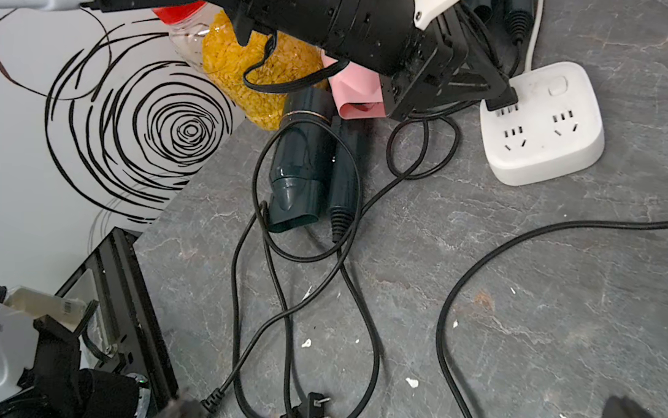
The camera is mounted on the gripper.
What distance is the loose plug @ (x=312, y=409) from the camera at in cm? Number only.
36.3
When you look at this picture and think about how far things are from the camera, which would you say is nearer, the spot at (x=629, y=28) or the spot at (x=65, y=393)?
spot at (x=629, y=28)
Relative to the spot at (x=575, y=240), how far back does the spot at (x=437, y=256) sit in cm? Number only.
6.8
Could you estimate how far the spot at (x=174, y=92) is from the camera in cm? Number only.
67.7
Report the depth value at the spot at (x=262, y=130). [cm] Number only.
62.5
